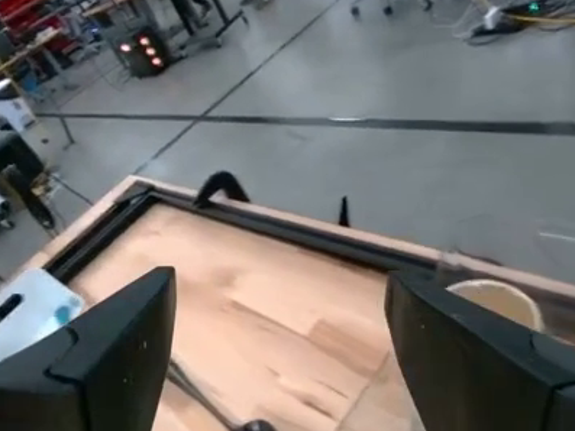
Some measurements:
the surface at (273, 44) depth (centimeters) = 414.8
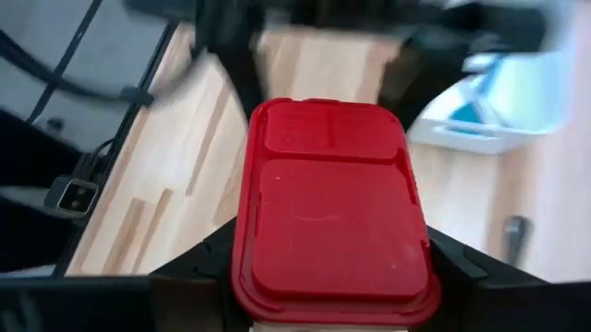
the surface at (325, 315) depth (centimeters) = 6.2
